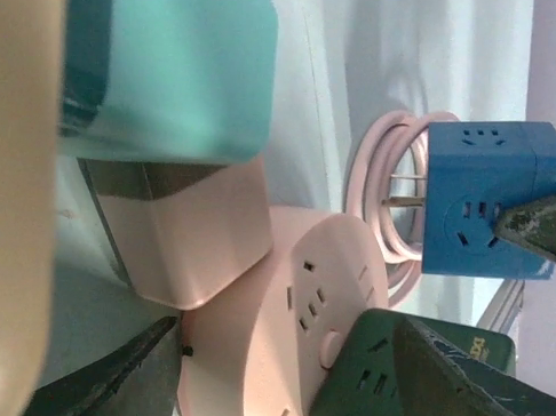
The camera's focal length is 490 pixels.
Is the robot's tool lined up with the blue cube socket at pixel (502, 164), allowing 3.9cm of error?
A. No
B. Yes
A.
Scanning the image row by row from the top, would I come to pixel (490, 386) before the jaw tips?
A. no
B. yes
A.
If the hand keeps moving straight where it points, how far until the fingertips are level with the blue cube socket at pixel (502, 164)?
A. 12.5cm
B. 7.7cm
B.
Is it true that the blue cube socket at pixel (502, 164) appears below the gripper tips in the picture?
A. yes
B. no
B.
